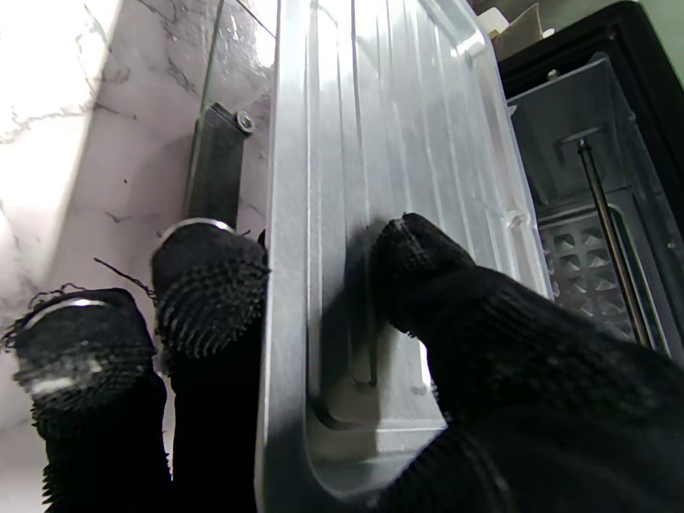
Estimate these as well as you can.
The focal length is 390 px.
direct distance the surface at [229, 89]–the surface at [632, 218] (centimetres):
33
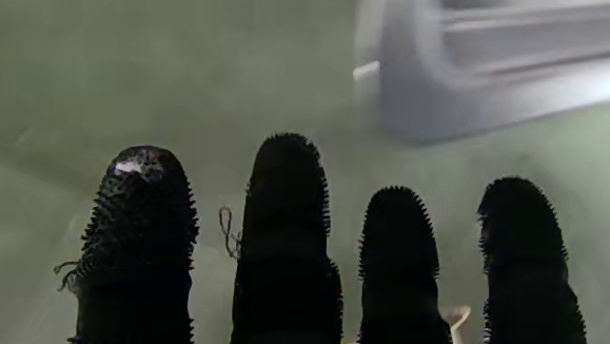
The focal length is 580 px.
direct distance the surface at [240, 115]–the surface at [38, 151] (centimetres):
18
